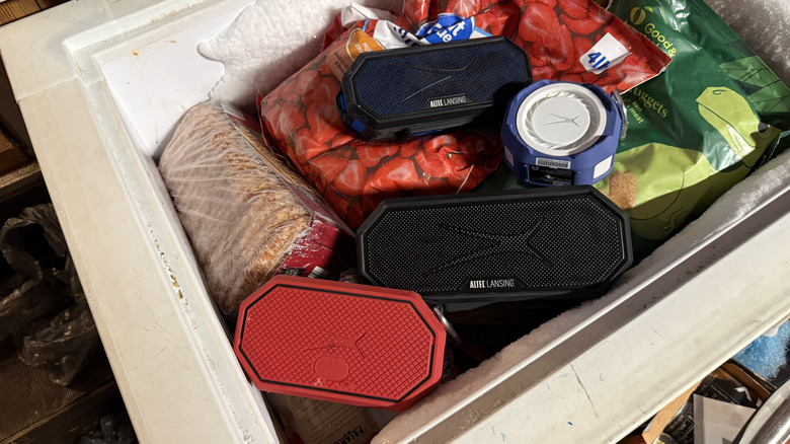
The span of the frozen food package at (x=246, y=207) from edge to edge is 116 mm.
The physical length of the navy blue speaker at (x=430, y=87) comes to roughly 173 mm.
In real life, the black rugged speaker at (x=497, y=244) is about 221 mm long.
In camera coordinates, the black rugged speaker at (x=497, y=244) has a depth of 498 mm.
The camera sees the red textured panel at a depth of 475 mm.
